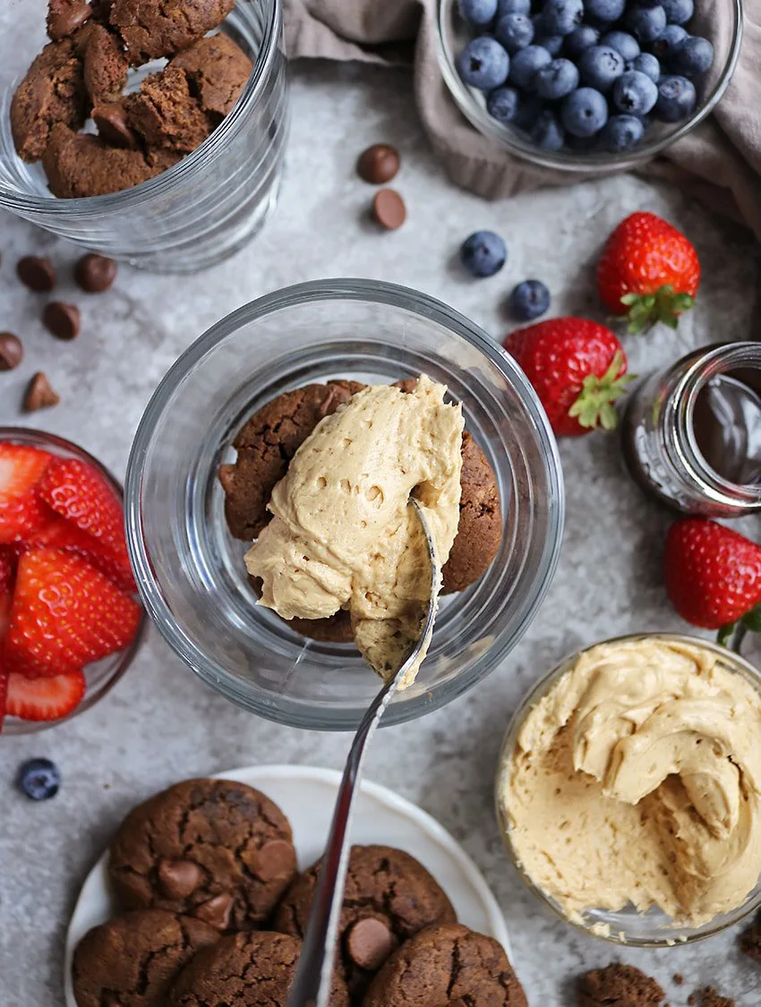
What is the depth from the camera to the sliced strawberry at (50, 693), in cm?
41.9
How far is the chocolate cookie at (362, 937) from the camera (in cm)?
41.6
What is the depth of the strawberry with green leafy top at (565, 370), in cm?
42.2
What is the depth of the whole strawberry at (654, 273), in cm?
42.8
